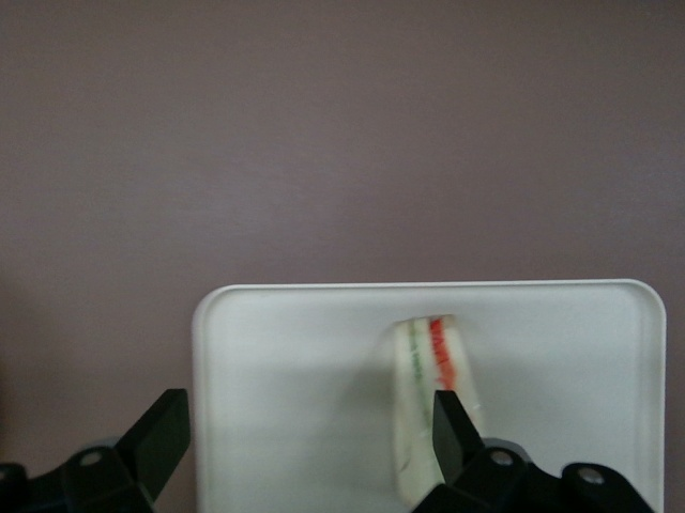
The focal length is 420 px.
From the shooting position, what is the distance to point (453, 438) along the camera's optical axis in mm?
118

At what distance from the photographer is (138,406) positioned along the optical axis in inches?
13.36

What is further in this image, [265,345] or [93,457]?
[265,345]

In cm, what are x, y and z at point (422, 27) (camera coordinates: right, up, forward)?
(6.3, 19.3, 33.9)

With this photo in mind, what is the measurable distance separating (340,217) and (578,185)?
20.0 cm

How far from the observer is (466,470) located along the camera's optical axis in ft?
0.327

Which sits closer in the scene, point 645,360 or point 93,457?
point 93,457

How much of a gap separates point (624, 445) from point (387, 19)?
406mm

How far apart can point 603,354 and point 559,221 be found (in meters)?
0.118

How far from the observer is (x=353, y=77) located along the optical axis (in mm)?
338

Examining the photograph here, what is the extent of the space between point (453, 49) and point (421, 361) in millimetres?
256

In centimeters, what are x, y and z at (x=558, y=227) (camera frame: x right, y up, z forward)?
(17.8, 2.9, 34.5)

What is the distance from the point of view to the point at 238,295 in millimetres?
338

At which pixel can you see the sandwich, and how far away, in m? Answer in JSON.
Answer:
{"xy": [425, 398], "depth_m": 0.325}

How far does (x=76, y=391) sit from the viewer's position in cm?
33.8

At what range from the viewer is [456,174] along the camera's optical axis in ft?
1.121

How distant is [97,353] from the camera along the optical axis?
338 millimetres
